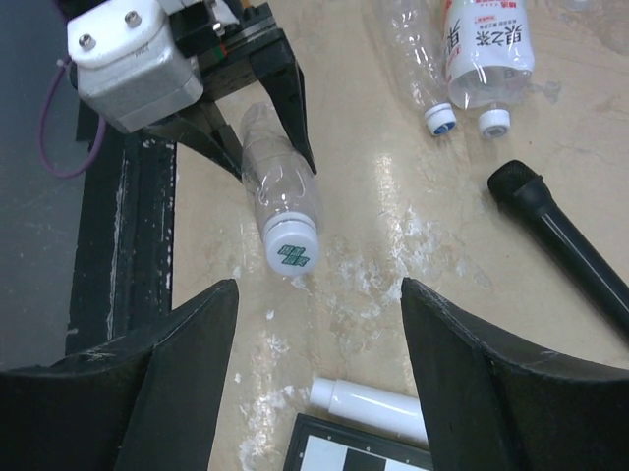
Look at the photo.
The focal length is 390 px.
If you rotated this photo by 180 degrees, would the white tube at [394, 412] be the higher of the two, compared with the white cap at [289, 235]?
A. yes
B. no

A

To tow the black microphone further from the centre of the photo, which side of it should the rope be tied to, right or left?
A. right
B. left

A

If a finger tracing straight across the picture must touch the bottle at [489, 61] before the white tube, does it start from the left or right?
A. left
B. right

B

Sweeping your gaze from the left side of the picture, which of the black microphone or the white tube would you notice later?
A. the white tube
B. the black microphone

B

After turning the picture upside down, would the white tube end up nearer the top edge than the white cap at [289, 235]?
A. yes
B. no

A

Would the white cap at [289, 235] need a longer hook than the white tube to pull it in to the camera?
A. yes
B. no

B

